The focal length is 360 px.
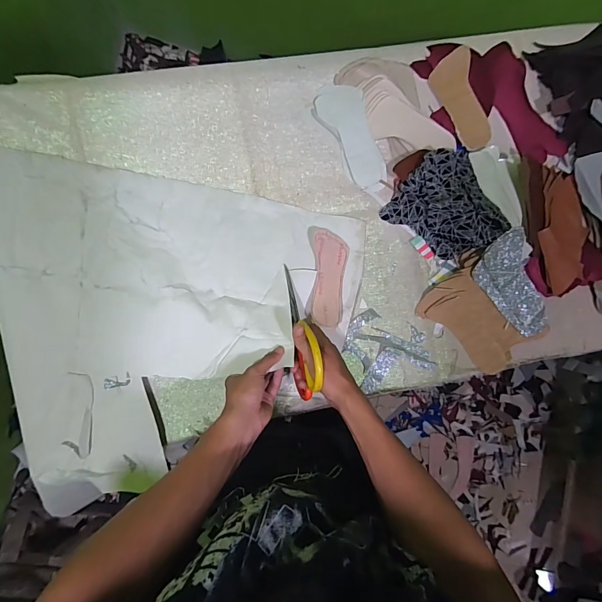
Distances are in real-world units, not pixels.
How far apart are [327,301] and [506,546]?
1.540 meters

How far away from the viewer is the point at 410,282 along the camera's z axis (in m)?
0.646

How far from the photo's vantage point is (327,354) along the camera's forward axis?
512 millimetres

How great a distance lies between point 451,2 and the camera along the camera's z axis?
4.181 ft

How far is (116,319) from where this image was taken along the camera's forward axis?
0.578 m

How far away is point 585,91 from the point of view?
23.44 inches

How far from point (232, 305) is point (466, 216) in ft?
1.338

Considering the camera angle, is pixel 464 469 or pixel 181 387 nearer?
pixel 181 387

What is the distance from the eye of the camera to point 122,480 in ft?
1.818

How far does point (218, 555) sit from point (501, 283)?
22.68 inches

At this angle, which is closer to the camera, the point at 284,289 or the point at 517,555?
the point at 284,289

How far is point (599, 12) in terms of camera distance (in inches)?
38.57

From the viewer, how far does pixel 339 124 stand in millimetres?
613

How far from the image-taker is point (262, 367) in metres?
0.521

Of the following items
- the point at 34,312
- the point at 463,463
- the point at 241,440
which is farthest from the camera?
the point at 463,463

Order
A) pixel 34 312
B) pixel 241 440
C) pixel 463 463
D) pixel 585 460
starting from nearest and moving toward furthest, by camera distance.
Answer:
pixel 241 440, pixel 34 312, pixel 585 460, pixel 463 463

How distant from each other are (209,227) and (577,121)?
65.2cm

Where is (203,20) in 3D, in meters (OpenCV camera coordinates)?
(-0.322, -0.931, 1.200)

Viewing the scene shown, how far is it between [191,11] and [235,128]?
2.954 ft

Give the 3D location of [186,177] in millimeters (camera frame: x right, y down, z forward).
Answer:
(-190, -205, 600)

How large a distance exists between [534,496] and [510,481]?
124 millimetres

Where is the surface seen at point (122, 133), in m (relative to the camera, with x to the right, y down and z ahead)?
(-0.291, -0.273, 0.589)

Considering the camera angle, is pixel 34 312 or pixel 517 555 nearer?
pixel 34 312
